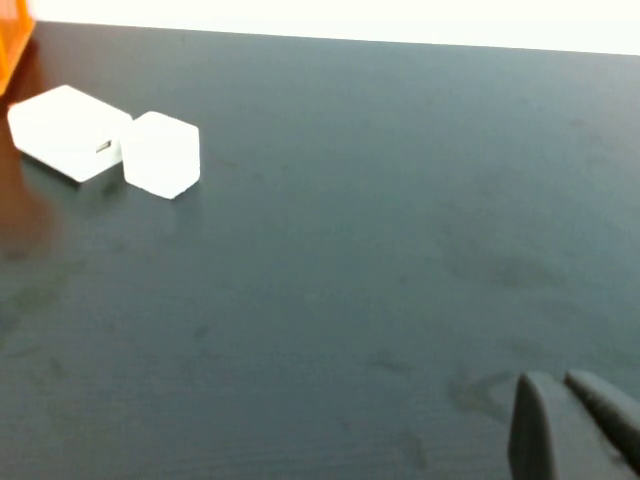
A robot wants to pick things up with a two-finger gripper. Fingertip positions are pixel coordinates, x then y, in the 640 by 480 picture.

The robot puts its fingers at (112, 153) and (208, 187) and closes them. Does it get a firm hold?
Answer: Yes

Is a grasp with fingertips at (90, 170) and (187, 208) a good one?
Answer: No

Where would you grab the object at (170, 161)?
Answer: [[110, 166], [213, 168]]

